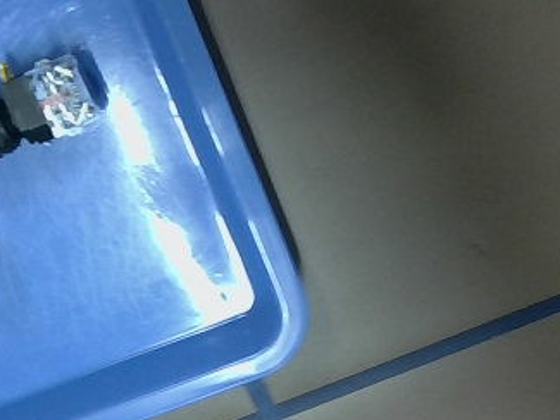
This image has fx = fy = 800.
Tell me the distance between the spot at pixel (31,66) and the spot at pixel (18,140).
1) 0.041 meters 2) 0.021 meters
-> 1)
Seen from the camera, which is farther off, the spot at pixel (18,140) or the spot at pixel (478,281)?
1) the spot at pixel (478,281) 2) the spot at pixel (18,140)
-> 1)
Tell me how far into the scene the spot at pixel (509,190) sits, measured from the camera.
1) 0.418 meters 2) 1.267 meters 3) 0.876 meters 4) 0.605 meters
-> 1)
